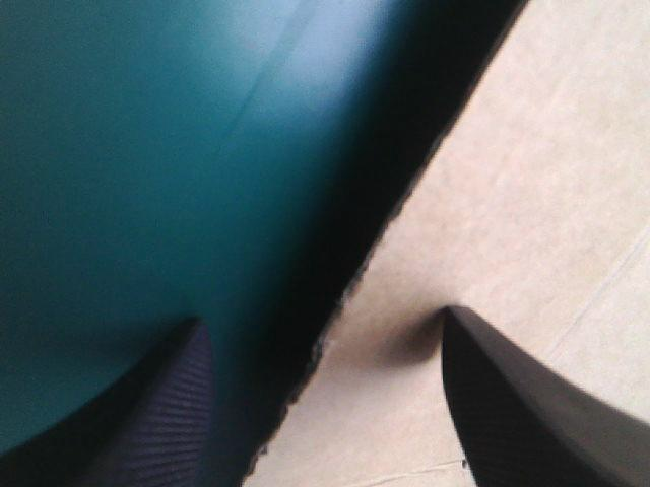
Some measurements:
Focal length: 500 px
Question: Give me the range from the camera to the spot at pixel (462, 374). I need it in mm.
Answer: 105 mm

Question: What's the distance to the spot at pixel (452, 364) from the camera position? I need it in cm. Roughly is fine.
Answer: 11 cm

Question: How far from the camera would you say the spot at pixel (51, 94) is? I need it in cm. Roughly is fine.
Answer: 9 cm

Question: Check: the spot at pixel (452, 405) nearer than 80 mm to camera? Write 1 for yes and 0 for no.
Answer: 0

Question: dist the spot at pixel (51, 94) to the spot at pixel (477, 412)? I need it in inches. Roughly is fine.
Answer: 4 in

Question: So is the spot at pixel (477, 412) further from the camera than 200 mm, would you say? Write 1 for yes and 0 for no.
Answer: 0

